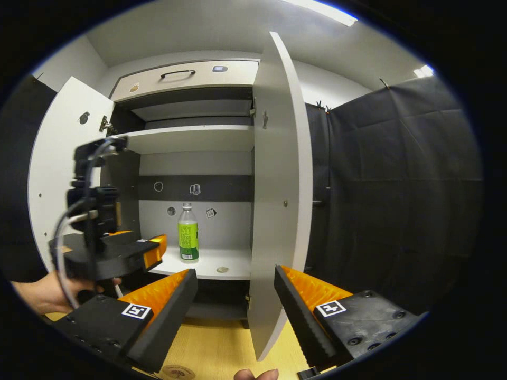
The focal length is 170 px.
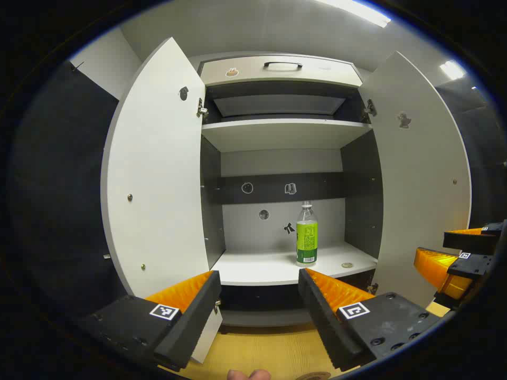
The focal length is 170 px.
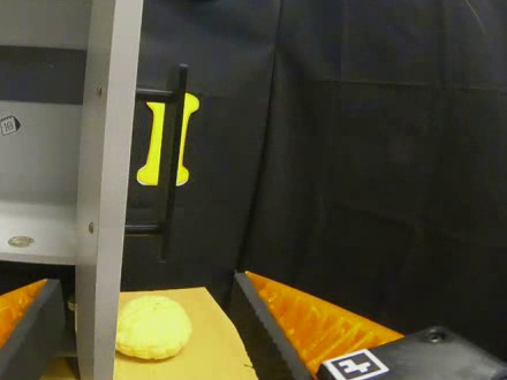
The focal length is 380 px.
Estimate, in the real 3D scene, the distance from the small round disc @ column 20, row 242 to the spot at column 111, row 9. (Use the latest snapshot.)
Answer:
17.7 inches
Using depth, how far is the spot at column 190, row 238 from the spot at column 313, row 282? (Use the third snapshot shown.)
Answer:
16.4 inches
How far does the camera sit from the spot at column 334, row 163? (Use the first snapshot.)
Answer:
41.7 inches
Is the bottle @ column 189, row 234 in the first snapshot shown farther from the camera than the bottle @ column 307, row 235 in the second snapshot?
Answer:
yes
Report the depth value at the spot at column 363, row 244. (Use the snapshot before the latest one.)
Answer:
17.5 inches
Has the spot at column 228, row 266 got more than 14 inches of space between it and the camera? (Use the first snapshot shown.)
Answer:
yes
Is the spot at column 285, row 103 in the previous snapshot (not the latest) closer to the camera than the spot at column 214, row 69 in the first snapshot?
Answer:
no
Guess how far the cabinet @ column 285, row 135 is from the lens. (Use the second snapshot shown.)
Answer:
19.2 inches
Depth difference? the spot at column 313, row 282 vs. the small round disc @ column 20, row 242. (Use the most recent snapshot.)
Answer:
24.4 inches
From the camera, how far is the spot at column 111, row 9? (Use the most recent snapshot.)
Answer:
6.7 inches
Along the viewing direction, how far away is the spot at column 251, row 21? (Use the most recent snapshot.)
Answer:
40.9 inches
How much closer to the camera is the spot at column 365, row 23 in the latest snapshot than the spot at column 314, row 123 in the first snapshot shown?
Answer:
7.5 inches
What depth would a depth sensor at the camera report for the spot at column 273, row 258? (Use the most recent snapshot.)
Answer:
47.3 inches
